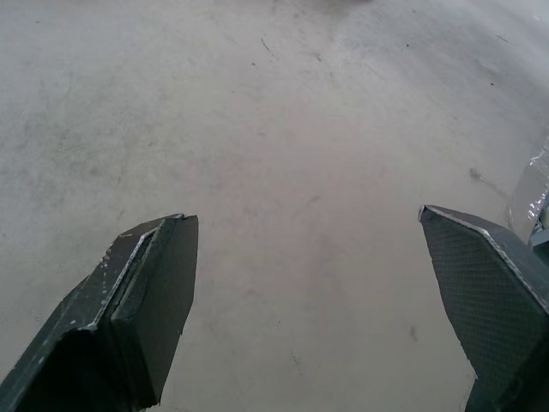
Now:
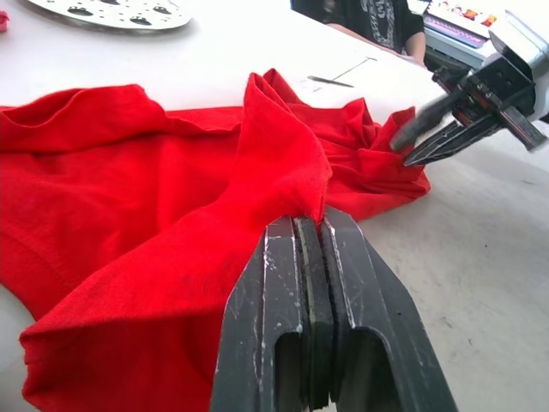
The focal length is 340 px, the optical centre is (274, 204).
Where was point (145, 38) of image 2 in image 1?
out of view
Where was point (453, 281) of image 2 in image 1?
[328, 42]
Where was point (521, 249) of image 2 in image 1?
[423, 59]
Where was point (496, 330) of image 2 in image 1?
[341, 76]
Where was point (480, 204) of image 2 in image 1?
[411, 24]
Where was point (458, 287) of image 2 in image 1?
[330, 46]
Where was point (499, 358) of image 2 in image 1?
[327, 86]
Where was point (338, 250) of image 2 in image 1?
moved
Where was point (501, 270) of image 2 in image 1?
[386, 58]
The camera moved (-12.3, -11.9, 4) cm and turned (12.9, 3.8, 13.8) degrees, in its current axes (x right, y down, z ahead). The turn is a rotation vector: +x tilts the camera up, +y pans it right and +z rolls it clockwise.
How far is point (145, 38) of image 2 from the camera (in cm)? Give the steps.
Same point in image 1: out of view, so can't triangulate
Depth by eye: about 38.9 cm
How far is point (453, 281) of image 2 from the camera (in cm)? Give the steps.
Same point in image 1: (328, 42)
Lens distortion: small
Without the rotation = (328, 42) rotated by (-12.9, -3.8, -13.8) degrees = (274, 123)
Shift in x = 274 - 453 = -179 px
Pixels from centre = 274 - 274 = 0 px
Depth = (focal length * move right - pixels from centre * move ahead) / shift = (340 * (-12.3) - 0 * 4) / (-179) = (-4182 - 0) / (-179) = -4182 / (-179) = 23.4 cm
